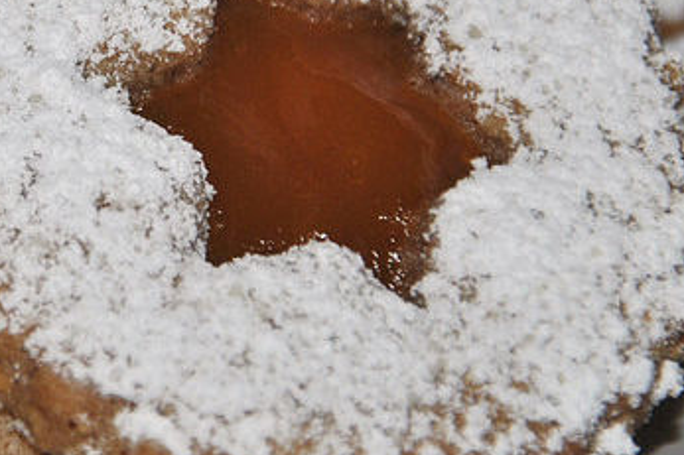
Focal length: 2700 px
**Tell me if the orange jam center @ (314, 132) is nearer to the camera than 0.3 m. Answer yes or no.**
yes

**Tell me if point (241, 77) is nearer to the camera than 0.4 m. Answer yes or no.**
yes

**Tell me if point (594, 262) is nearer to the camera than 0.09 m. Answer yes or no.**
no

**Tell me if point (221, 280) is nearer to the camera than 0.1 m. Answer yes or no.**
no

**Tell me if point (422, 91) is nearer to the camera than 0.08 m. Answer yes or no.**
no

